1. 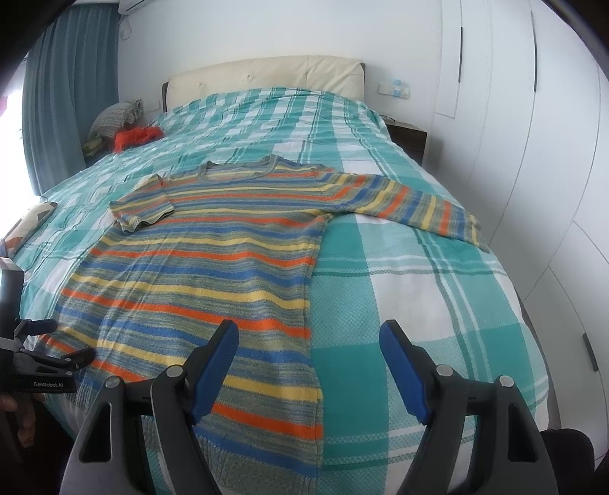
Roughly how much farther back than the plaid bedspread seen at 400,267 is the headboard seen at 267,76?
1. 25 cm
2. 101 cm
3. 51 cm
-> 2
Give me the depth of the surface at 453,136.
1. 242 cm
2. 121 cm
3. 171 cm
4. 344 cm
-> 2
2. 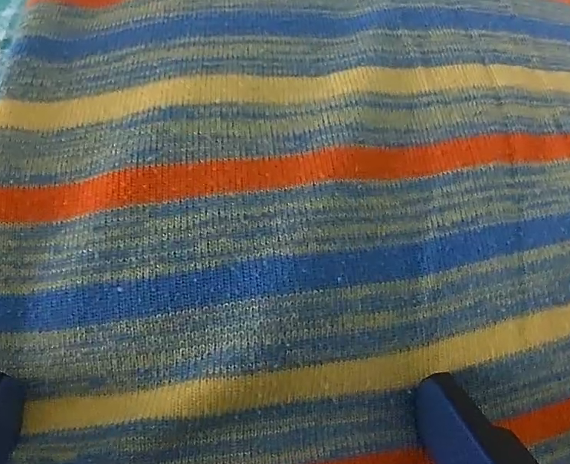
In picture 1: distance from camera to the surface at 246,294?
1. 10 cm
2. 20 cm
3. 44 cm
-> 2
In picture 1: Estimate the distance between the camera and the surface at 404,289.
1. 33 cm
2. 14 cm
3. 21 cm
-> 3
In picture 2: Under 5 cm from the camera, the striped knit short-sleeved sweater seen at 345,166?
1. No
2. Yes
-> 1
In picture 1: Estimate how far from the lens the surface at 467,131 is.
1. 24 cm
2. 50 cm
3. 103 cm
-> 3
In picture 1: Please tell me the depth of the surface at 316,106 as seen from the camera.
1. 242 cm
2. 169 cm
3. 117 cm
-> 3
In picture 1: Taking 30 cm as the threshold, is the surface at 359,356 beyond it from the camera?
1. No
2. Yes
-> 1
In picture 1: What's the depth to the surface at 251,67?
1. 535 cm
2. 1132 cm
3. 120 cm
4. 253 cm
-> 3
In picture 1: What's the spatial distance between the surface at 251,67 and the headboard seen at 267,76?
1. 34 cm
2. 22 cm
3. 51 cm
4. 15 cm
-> 4
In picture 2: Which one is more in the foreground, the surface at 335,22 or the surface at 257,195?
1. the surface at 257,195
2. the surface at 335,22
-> 1
